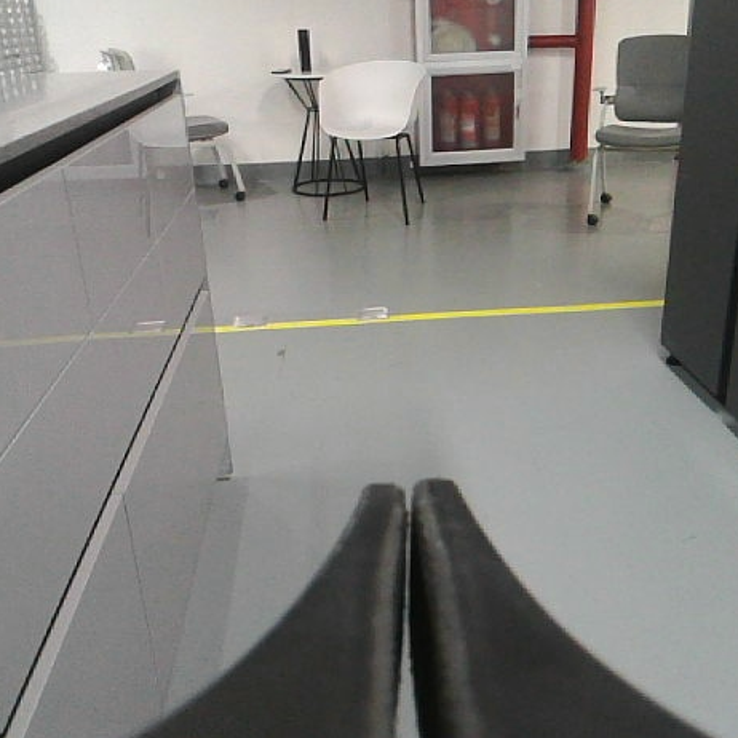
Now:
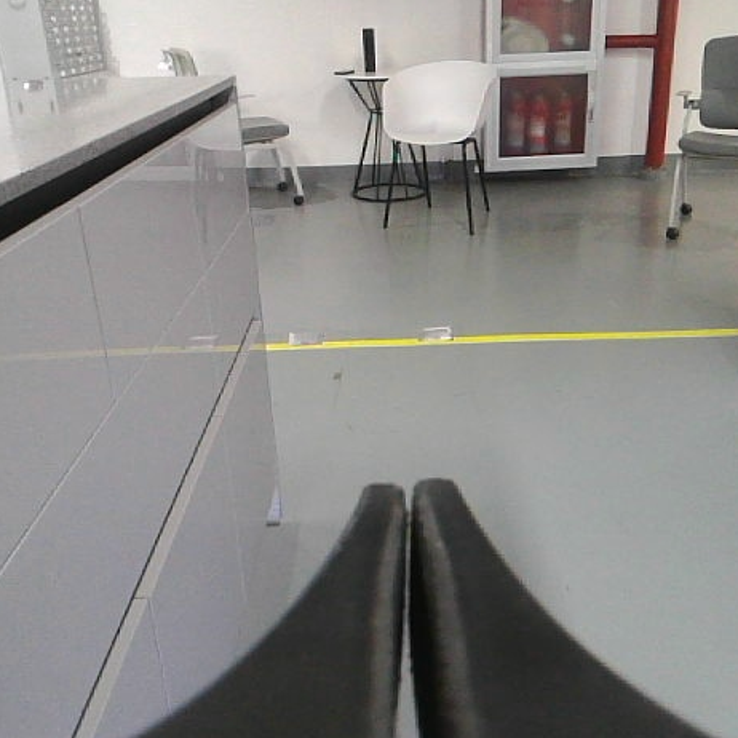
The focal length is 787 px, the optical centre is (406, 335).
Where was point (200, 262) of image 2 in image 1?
[154, 229]
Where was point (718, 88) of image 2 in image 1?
[631, 84]
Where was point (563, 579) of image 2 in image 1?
[483, 509]
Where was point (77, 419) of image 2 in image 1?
[67, 332]
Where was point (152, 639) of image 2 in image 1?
[127, 527]
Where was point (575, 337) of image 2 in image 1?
[501, 313]
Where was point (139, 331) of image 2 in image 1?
[109, 275]
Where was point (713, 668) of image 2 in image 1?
[606, 571]
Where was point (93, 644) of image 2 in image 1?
[84, 511]
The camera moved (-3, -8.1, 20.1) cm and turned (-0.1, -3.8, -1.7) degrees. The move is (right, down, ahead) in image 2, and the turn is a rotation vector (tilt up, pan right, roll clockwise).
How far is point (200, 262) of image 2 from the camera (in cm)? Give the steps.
In image 1: (154, 229)
Lens distortion: small
With the camera's turn undone = (154, 229) rotated by (0.1, 3.8, 1.7) degrees = (214, 223)
Disparity in y = 223 - 262 = -39 px
Pixels from centre = 223 - 335 = -112 px
Depth = (focal length · move down - pixels from centre · move ahead) / disparity = (787 · (-8.1) - (-112) · 20.1) / (-39) = (-6374.7 - (-2251.2)) / (-39) = -4123.5 / (-39) = 105.7 cm
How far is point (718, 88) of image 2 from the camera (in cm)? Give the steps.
In image 1: (631, 84)
Lens distortion: small
With the camera's turn undone = (631, 84) rotated by (0.1, 3.8, 1.7) degrees = (696, 85)
Disparity in x = 696 - 718 = -22 px
Pixels from centre = 696 - 406 = 290 px
Depth = (focal length · move right - pixels from centre · move ahead) / disparity = (787 · (-3) - 290 · 20.1) / (-22) = (-2361 - 5829) / (-22) = -8190 / (-22) = 372.3 cm
